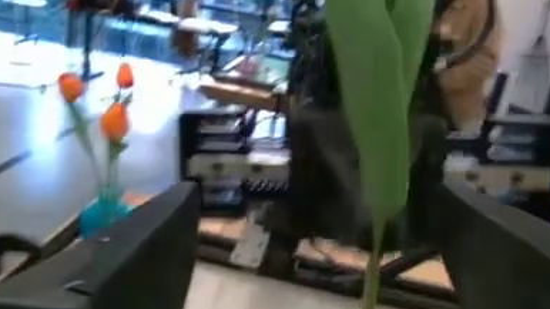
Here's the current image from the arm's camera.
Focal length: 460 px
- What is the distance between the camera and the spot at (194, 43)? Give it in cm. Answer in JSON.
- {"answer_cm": 429.3}
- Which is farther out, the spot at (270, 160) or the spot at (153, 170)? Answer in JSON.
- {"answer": "spot at (153, 170)"}
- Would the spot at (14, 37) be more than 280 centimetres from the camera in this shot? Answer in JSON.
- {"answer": true}
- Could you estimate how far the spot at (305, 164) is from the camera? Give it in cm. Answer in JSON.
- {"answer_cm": 21.0}
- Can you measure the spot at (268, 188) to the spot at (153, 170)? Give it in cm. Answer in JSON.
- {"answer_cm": 301.2}
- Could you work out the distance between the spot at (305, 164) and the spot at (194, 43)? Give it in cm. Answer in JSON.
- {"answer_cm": 428.8}
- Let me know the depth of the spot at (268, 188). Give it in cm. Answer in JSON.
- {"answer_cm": 23.2}
